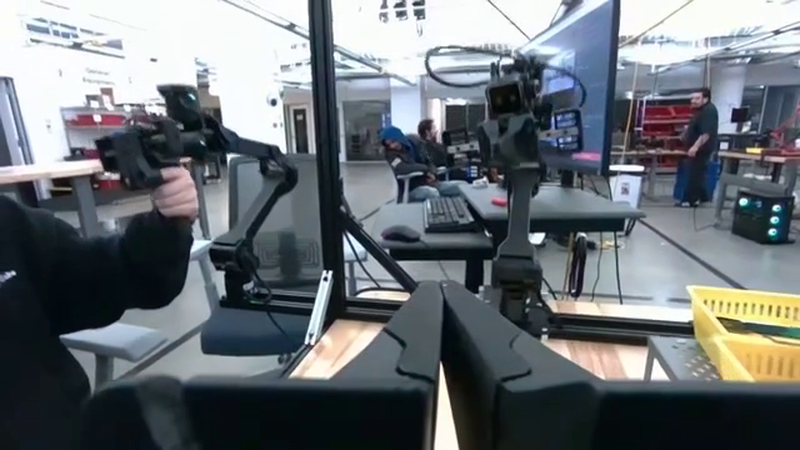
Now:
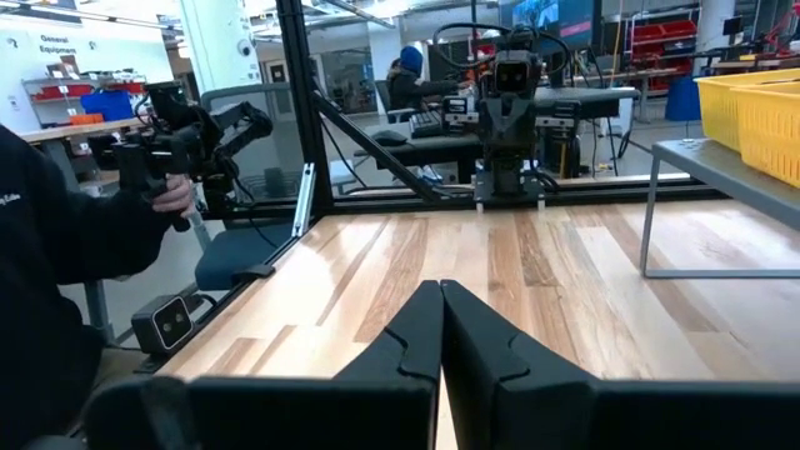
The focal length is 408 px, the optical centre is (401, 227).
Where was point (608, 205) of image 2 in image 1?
[608, 345]
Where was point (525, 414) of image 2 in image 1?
on the gripper
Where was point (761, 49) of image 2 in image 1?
[768, 144]
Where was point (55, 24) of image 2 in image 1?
[100, 57]
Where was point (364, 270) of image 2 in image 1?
hidden
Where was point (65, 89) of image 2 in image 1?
[99, 118]
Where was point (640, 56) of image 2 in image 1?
[650, 134]
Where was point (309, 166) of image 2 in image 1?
[327, 273]
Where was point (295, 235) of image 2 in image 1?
[308, 343]
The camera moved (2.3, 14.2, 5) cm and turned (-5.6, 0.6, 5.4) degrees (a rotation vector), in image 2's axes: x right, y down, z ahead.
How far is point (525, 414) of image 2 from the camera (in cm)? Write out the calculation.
Same point in image 1: it moves with the camera, so can't triangulate
Estimated depth ≈ 4.9 cm
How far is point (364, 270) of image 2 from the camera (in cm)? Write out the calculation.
Same point in image 1: hidden, so can't triangulate
Estimated depth ≈ 55.9 cm
